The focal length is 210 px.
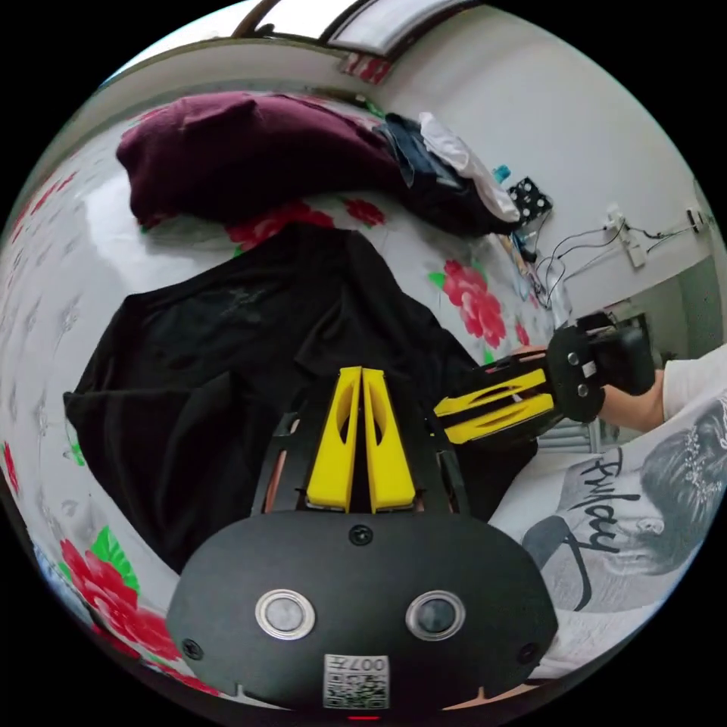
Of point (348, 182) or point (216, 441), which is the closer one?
point (216, 441)

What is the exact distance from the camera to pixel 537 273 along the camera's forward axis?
101.2 cm

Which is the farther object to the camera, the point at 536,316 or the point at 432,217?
the point at 536,316

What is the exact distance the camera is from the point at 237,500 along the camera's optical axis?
6.03 inches

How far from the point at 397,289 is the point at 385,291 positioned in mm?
24

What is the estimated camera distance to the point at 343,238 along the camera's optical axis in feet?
0.949

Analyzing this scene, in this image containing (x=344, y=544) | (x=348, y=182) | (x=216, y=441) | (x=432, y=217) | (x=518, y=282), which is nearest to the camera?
(x=344, y=544)

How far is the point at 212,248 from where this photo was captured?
0.205 meters

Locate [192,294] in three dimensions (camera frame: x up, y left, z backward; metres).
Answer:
(0.084, 0.191, -0.181)

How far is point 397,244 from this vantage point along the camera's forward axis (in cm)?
37.2

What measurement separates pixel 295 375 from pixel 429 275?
0.328 m

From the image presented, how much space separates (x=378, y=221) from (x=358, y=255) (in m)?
0.165

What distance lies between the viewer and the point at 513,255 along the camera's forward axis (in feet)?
2.547

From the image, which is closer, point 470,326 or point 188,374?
point 188,374

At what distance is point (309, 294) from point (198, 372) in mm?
152

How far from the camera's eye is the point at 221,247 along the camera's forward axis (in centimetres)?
21.1

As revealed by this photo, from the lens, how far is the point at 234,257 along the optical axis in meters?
0.215

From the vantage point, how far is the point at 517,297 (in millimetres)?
636

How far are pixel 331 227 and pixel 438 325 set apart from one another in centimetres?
24.2

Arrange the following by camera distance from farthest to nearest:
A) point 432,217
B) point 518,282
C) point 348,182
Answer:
point 518,282, point 432,217, point 348,182

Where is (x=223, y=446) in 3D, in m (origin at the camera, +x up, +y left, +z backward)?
(-0.069, 0.130, -0.162)

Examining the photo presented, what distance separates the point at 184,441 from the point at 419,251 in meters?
0.488

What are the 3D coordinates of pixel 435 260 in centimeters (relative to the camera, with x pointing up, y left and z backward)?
(24.3, -15.3, -41.9)
